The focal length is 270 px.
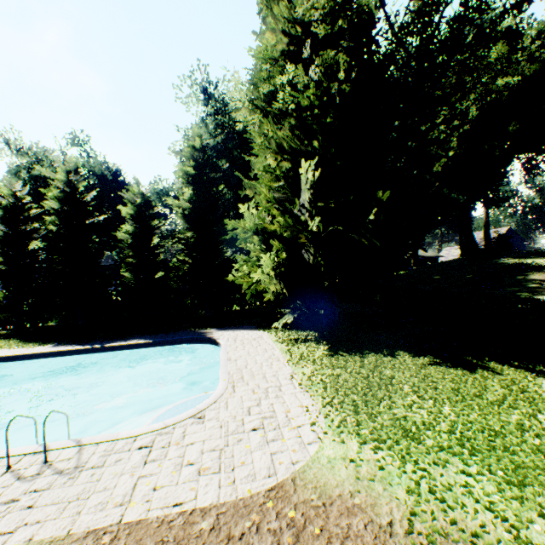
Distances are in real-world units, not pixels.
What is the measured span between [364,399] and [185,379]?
434 inches

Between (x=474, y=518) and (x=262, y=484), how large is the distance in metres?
3.20

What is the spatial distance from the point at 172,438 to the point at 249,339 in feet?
28.9

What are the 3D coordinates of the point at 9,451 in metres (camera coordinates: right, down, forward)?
(-5.40, 3.68, 5.60)

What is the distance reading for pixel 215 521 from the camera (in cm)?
412

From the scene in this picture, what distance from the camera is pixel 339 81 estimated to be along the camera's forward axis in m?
13.9

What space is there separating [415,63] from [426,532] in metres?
17.1

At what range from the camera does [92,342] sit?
54.2 ft

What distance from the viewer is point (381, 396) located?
7520 mm

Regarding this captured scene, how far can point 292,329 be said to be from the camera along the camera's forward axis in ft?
54.5

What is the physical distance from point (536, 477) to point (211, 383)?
1248cm

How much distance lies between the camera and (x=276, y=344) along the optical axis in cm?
1372

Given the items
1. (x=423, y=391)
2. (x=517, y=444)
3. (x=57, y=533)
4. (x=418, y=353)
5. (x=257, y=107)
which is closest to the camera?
(x=57, y=533)

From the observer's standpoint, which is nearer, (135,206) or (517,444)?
(517,444)

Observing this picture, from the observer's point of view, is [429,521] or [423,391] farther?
[423,391]

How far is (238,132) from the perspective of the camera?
32406mm

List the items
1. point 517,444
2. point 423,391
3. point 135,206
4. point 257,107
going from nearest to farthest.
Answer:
1. point 517,444
2. point 423,391
3. point 257,107
4. point 135,206

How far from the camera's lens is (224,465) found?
5.30 meters

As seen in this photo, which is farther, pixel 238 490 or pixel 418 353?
pixel 418 353

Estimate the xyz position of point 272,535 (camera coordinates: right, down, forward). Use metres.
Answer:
(0.01, 3.72, 3.85)

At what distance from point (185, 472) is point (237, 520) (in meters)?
1.56

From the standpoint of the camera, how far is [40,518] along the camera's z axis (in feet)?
14.3

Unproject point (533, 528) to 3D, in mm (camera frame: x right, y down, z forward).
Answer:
(3573, 3503, 3730)
